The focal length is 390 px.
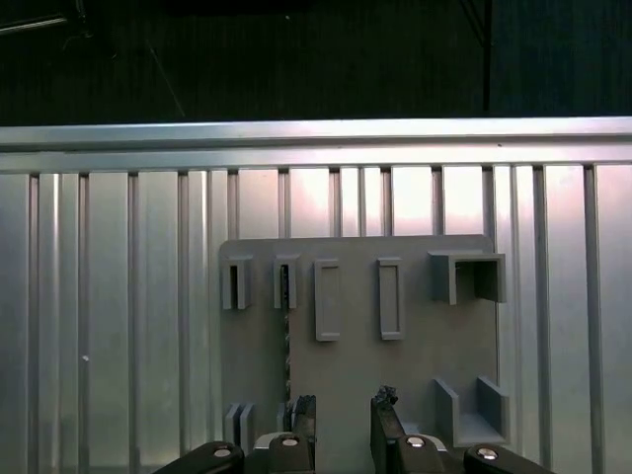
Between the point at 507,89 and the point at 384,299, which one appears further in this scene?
the point at 507,89

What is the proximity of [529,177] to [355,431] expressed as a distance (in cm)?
23.8

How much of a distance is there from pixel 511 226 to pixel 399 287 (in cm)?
10.4

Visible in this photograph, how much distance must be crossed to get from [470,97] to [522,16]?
29.5 cm

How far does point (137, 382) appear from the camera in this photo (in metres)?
0.303

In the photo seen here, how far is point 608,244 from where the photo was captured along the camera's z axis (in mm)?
301

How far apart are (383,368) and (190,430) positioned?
15.7 cm

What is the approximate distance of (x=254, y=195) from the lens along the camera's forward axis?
0.305 metres

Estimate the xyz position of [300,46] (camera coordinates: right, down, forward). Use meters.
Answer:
(-0.039, -0.555, 1.106)

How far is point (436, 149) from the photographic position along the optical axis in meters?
0.304

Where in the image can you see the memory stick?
(286, 341)

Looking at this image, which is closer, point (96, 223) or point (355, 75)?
point (96, 223)

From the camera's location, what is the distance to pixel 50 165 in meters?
0.306

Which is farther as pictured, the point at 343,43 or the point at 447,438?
the point at 343,43

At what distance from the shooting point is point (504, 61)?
1.115 meters

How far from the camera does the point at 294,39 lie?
110.7 cm

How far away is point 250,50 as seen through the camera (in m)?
1.105

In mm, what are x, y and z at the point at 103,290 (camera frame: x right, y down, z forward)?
(-165, 38, 304)
